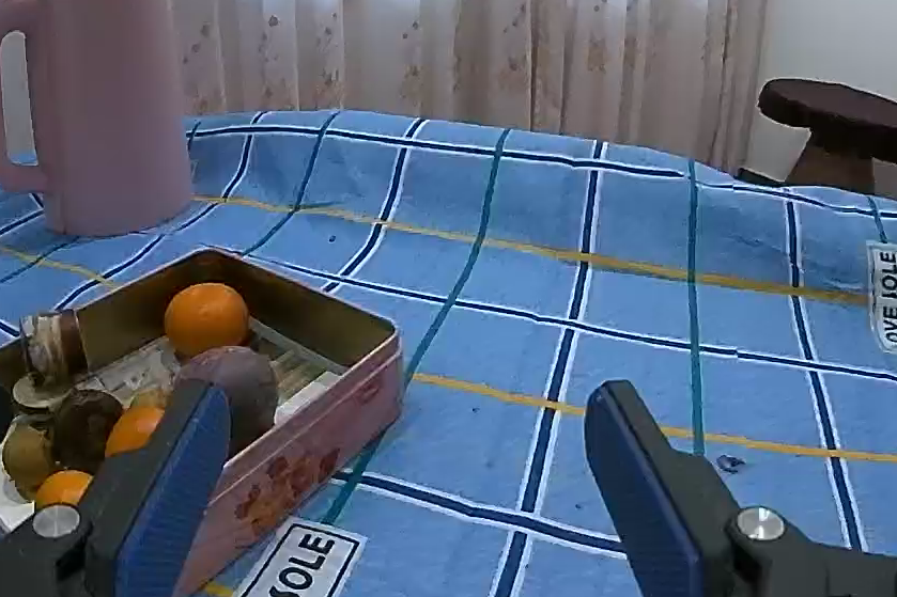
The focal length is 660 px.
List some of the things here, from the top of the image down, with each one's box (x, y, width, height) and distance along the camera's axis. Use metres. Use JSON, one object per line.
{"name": "orange fruit", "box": [164, 283, 85, 77], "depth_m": 0.338}
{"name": "purple round fruit", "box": [176, 346, 102, 109], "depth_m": 0.276}
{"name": "orange fruit", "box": [105, 403, 59, 54], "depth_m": 0.252}
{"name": "orange fruit", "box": [33, 470, 59, 39], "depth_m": 0.218}

